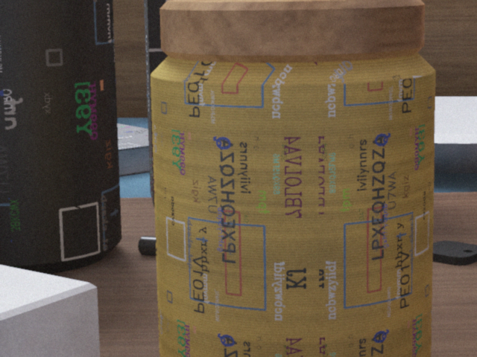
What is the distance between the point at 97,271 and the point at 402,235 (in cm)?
17.6

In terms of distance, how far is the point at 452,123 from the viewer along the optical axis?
0.777 m

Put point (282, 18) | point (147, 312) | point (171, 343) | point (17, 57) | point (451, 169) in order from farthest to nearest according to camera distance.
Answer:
point (451, 169), point (17, 57), point (147, 312), point (171, 343), point (282, 18)

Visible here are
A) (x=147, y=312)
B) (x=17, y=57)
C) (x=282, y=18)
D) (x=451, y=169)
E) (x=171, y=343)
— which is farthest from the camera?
(x=451, y=169)

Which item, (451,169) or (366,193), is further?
(451,169)

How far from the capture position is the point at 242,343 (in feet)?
0.910

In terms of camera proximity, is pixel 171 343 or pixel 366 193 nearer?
pixel 366 193

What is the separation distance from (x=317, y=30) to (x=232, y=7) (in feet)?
0.072

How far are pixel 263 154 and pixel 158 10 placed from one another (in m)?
0.270

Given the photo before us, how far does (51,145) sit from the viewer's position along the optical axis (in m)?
0.408

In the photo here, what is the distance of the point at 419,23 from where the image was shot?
283mm

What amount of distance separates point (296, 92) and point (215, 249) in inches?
1.81

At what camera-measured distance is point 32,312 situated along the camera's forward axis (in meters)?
0.246

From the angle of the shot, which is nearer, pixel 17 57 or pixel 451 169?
pixel 17 57

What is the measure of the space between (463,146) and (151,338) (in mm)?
295

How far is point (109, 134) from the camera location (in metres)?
0.431

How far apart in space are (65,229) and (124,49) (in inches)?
19.96

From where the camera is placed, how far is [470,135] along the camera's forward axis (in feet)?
2.468

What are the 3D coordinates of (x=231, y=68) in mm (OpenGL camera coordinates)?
(-2, 28, -269)

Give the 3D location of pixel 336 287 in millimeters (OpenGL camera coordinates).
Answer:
(25, -27, -273)

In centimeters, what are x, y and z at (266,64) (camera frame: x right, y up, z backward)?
(0.7, 2.8, -26.7)

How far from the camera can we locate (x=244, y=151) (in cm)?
26.8

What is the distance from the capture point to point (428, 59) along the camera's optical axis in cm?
87.4
